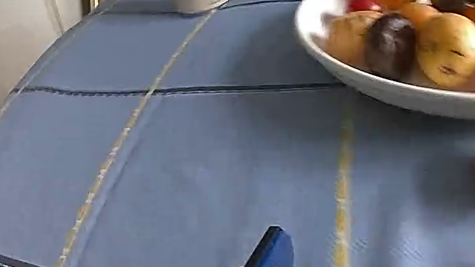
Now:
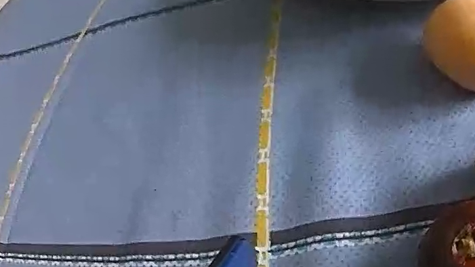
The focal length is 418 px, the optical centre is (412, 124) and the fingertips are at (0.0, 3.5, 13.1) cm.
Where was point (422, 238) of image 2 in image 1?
out of view
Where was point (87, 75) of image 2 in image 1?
[159, 134]
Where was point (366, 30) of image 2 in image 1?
[424, 139]
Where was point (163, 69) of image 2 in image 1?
[238, 145]
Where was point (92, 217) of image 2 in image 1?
out of view
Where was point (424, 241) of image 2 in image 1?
out of view
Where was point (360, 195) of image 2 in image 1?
out of view
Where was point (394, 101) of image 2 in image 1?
[451, 205]
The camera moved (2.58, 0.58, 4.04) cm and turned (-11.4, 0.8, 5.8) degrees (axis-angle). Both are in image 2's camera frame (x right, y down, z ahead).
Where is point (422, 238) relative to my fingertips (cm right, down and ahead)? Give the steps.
Match in image 1: out of view, so can't triangulate
Estimated depth ~ 13.2 cm
Right of the camera = (x - centre x) * depth / focal length = (422 - 412) * 13.2 / 418 = 0.3 cm
Down from the camera = (y - centre y) * depth / focal length = (238 - 124) * 13.2 / 418 = 3.6 cm
From the fingertips = (right, down, depth) - fingertips = (0.3, 3.6, 13.2) - (0.0, 3.5, 13.1) = (0.3, 0.1, 0.1) cm
Between the fingers? yes
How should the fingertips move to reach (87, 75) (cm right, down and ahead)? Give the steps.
Match in image 1: (159, 134)
Lens distortion: too large to triangulate
Estimated depth ~ 19.4 cm
Right of the camera ~ -19.7 cm
Down from the camera ~ -3.0 cm
From the fingertips = (right, down, depth) - fingertips = (-19.7, -3.0, 19.4) - (0.0, 3.5, 13.1) = (-19.7, -6.5, 6.3) cm
Between the fingers? no
